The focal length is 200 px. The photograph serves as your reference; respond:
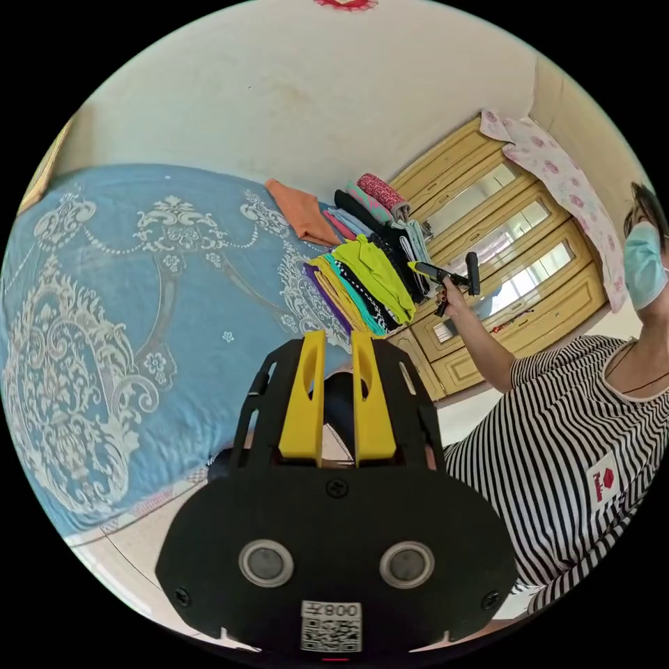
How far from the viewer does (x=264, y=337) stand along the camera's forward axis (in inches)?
15.60

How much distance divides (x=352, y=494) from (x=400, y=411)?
39 mm

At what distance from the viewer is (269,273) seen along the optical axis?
1.630 feet

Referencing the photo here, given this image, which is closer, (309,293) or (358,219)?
(309,293)

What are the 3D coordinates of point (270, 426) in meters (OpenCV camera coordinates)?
(-0.025, 0.033, 0.068)

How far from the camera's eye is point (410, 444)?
0.06 m

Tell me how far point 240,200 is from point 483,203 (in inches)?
57.04

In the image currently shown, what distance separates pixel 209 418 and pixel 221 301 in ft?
0.77

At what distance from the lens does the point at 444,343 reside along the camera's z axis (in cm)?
151.9

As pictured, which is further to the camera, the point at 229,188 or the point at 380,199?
the point at 380,199

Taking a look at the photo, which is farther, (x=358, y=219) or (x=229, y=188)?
(x=358, y=219)

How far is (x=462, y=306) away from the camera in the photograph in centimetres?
44.8

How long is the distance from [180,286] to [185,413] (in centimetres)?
24.7

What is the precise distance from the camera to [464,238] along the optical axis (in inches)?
41.86

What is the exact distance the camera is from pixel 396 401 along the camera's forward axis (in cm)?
7.8

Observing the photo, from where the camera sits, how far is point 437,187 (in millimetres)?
999

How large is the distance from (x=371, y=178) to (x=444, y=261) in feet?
2.47

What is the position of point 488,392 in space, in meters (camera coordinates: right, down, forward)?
(1.256, 0.427, 1.277)

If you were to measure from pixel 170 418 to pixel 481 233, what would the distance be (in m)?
1.67

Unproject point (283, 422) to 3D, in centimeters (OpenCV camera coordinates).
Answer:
(-2.0, 3.2, 7.0)

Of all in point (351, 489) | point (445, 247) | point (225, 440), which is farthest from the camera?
point (445, 247)

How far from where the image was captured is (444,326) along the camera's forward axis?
1478 millimetres

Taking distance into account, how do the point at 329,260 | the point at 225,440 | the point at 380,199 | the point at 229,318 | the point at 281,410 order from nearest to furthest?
the point at 281,410 → the point at 225,440 → the point at 229,318 → the point at 329,260 → the point at 380,199
